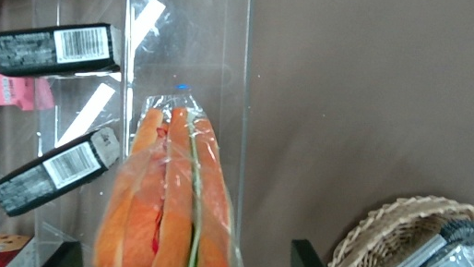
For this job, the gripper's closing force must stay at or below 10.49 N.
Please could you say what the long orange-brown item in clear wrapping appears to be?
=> A wrapped sandwich or filled bread
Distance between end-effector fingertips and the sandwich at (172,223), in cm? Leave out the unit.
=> 2.1
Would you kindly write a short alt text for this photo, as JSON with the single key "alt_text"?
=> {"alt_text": "Plastic-wrapped bread or sandwich and two dark boxes with barcodes by a clear plastic bin, with a woven basket at the lower right on a brown surface"}
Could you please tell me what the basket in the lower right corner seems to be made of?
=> Woven wicker or similar fibre
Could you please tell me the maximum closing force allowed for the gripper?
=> 10.49 N
